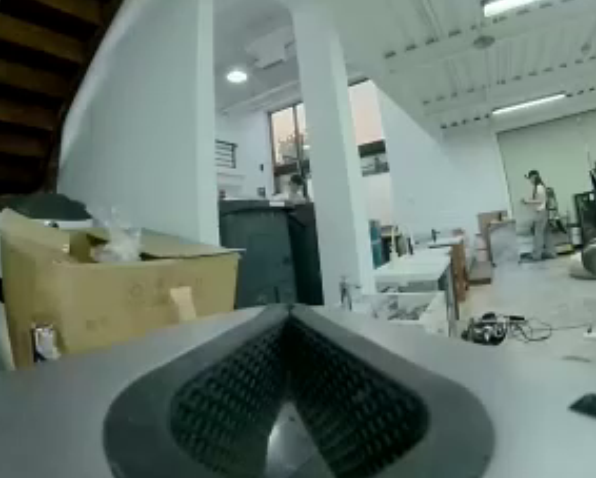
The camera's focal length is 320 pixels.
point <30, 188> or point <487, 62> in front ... Point <30, 188>.
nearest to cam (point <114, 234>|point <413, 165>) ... Point <114, 234>.
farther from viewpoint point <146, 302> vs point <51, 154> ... Point <51, 154>.
